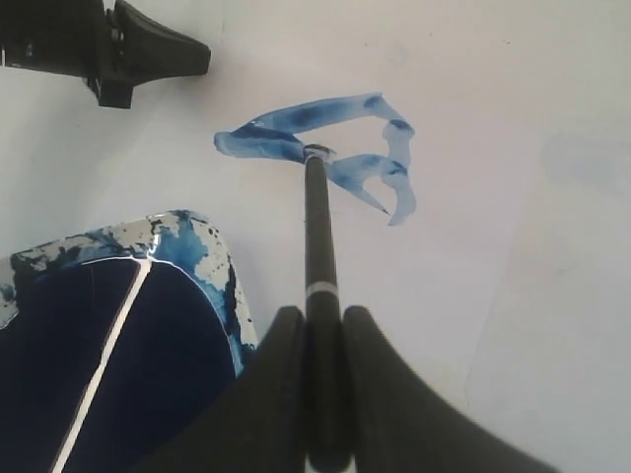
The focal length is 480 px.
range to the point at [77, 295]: 35.6 centimetres
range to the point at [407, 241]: 35.3 centimetres
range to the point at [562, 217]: 34.7 centimetres
